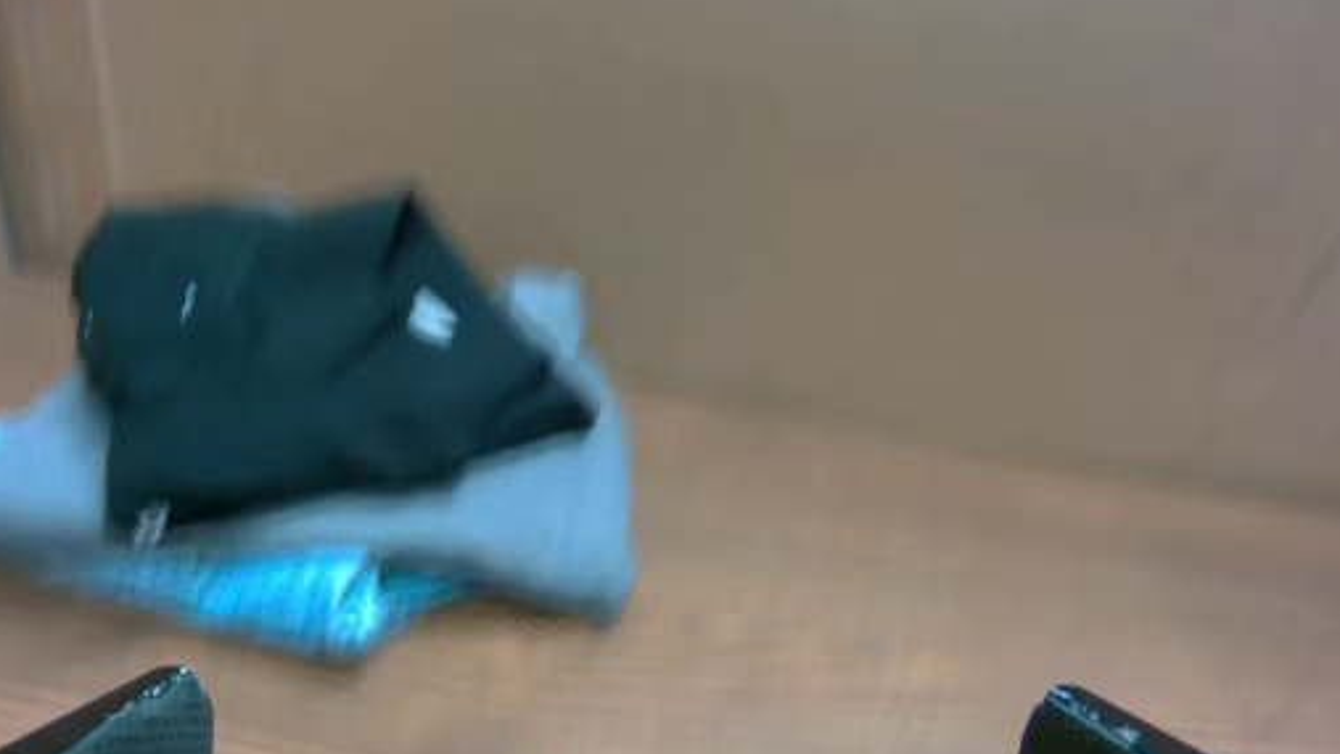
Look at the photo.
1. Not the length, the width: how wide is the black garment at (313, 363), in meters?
Maybe 0.185 m.
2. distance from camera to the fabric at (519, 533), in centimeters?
Estimated at 36.4 cm.
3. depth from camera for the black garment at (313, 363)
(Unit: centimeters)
Looks like 36.5 cm.
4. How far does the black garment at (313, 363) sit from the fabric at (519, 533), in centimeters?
About 11.3 cm, straight-line.
